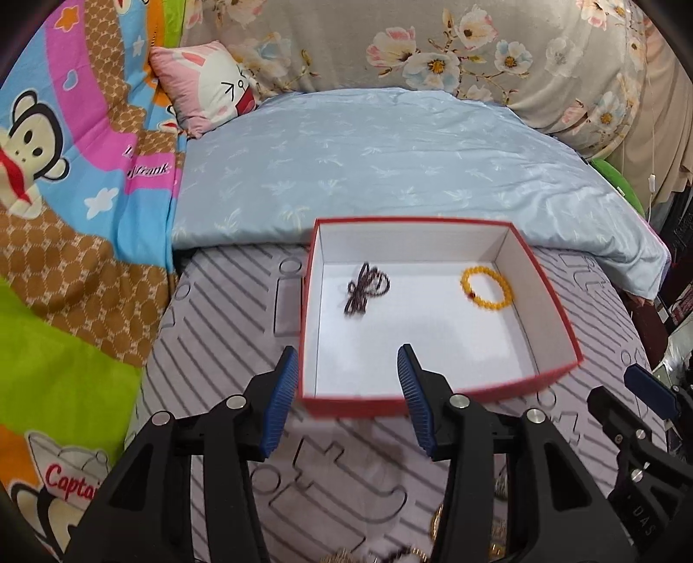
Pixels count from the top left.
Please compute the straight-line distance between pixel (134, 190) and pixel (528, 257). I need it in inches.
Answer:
About 22.4 inches.
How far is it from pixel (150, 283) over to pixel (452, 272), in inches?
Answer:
About 15.3 inches.
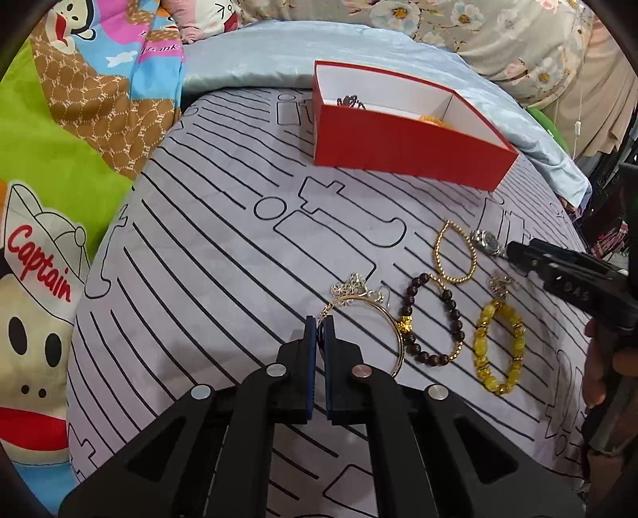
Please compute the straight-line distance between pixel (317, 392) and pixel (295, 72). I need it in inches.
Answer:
About 15.8 inches.
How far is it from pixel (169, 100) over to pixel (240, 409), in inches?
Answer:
About 16.1 inches.
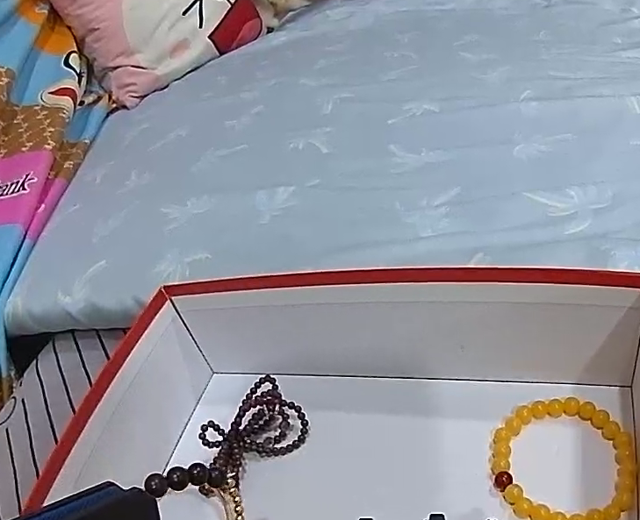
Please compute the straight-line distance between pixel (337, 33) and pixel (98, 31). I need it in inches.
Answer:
About 14.3 inches.
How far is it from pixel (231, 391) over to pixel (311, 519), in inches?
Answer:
About 3.8 inches.
